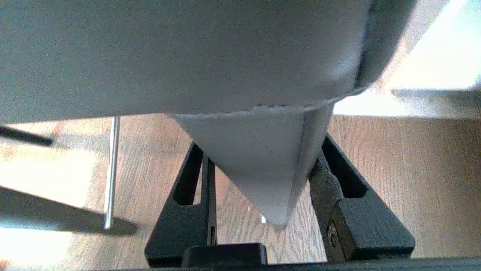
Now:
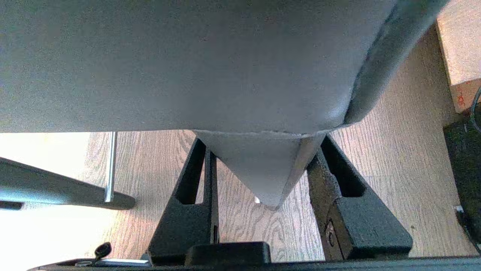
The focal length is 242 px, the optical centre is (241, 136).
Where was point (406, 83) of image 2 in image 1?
[436, 195]
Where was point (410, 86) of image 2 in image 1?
[441, 200]
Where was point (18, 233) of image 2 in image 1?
out of view
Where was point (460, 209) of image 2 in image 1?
out of view
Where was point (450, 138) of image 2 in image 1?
out of view
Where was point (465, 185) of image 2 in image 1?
out of view
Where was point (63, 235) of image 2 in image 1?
out of view
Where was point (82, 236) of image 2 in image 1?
out of view
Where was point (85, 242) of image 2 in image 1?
out of view
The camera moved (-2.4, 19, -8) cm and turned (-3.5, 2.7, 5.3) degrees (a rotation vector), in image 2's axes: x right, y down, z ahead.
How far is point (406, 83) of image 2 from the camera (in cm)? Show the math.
In image 1: (436, 195)
Lens distortion: small
Corrected for the turn = (436, 195) rotated by (3.5, -2.7, -5.3) degrees = (420, 161)
Disparity in y = 161 − 83 = 78 px
Pixels from centre = 161 − 136 = 25 px
Depth = (focal length × move down − pixels from centre × move ahead) ÷ disparity = (242 × 19 − 25 × (-8)) ÷ 78 = (4598 − (-200)) ÷ 78 = 4798 ÷ 78 = 61.5 cm
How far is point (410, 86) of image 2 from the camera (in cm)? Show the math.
In image 1: (441, 200)
Lens distortion: small
Corrected for the turn = (441, 200) rotated by (3.5, -2.7, -5.3) degrees = (424, 165)
Disparity in y = 165 − 86 = 79 px
Pixels from centre = 165 − 136 = 29 px
Depth = (focal length × move down − pixels from centre × move ahead) ÷ disparity = (242 × 19 − 29 × (-8)) ÷ 79 = (4598 − (-232)) ÷ 79 = 4830 ÷ 79 = 61.1 cm
